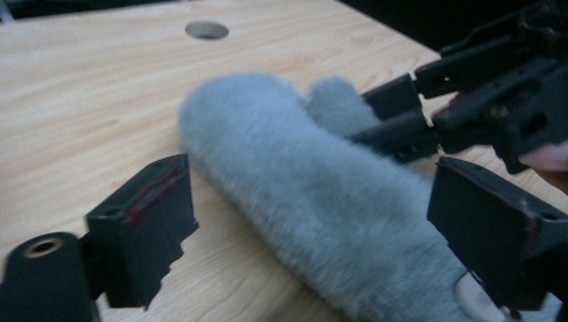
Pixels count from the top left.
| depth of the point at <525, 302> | 6.5 centimeters |
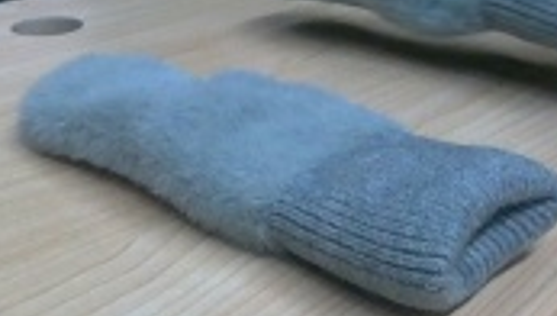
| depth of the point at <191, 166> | 24.6 centimeters |
